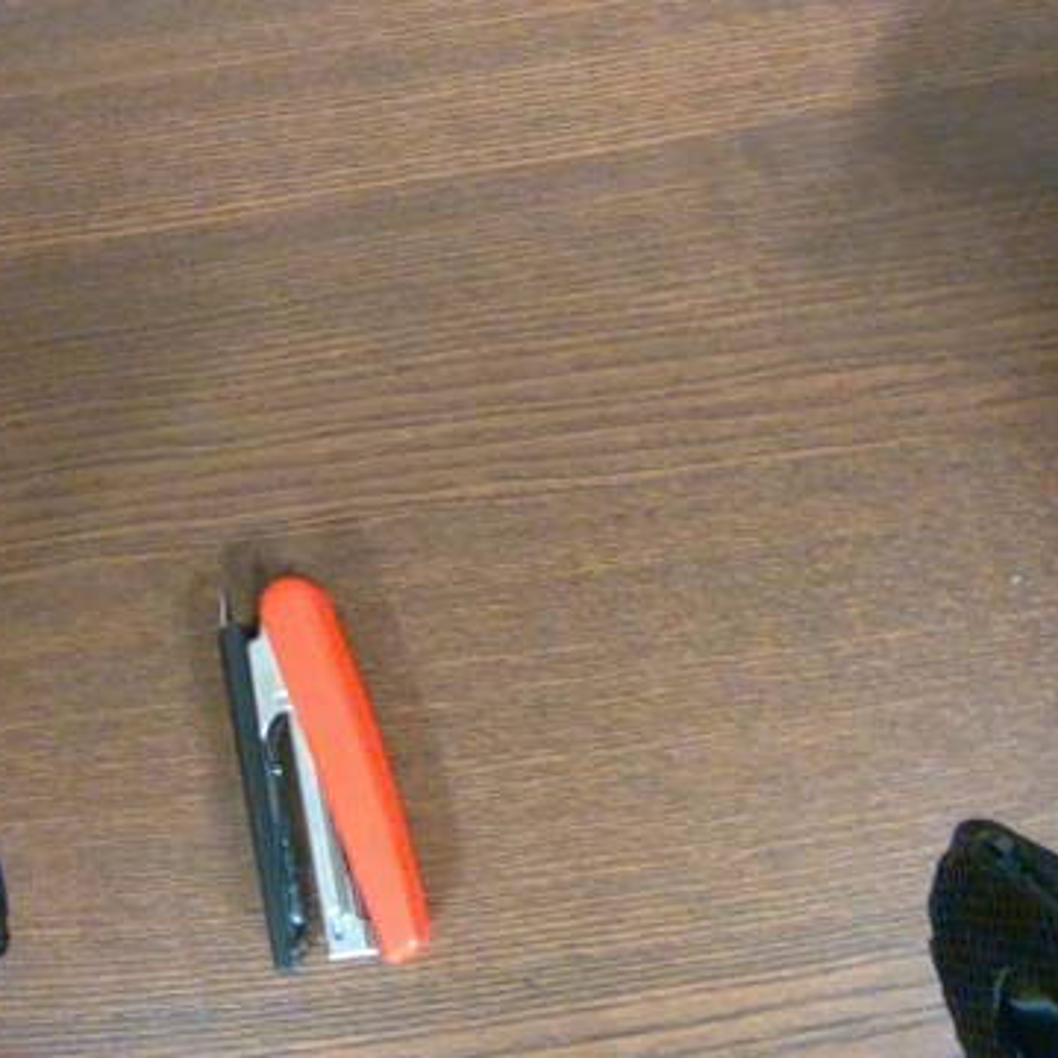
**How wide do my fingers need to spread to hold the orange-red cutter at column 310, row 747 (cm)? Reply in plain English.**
The orange-red cutter at column 310, row 747 is approximately 3.9 centimeters in width.

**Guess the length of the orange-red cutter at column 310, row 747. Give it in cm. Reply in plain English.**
The real-world length of the orange-red cutter at column 310, row 747 comes to approximately 10.0 centimeters.

